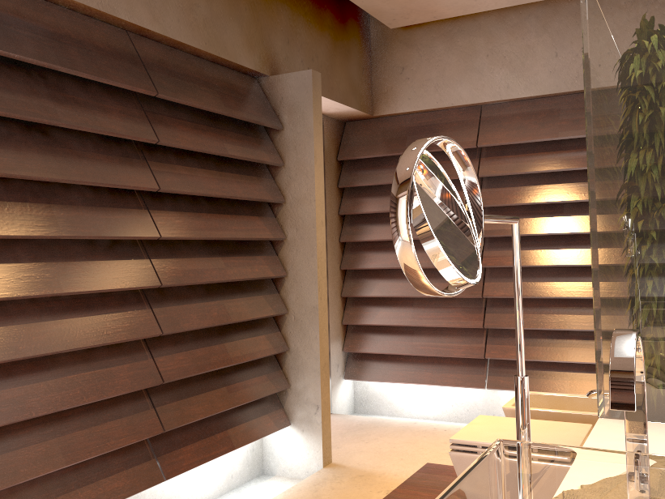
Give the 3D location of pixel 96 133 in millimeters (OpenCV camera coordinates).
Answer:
(-843, -416, 2528)

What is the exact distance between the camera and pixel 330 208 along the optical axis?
4.88m

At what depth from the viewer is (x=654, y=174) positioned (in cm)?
188

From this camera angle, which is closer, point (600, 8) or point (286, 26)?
point (600, 8)

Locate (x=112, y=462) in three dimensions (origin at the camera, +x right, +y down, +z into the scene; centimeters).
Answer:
(-81, 78, 264)

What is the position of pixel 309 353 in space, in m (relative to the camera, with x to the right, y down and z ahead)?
(-0.12, 0.52, 3.63)

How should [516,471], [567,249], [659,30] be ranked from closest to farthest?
[516,471] < [659,30] < [567,249]

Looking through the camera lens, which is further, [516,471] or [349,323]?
[349,323]

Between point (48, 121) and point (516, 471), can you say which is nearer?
point (516, 471)

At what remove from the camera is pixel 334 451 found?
3.90m

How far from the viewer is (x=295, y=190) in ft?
12.0

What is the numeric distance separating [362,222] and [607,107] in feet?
10.2

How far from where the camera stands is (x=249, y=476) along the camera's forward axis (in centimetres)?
364

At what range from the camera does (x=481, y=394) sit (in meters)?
4.73

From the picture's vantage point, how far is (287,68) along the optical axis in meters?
3.89

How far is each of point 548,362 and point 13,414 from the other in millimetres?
3227

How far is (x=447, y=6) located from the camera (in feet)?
13.8

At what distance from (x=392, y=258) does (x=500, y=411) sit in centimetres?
119

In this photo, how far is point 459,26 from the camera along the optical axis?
15.3 feet

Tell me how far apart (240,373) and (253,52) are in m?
1.59

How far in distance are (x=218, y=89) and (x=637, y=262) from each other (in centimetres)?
207

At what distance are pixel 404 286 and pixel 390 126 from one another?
1.10 metres

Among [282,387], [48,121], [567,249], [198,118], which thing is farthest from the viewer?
[567,249]
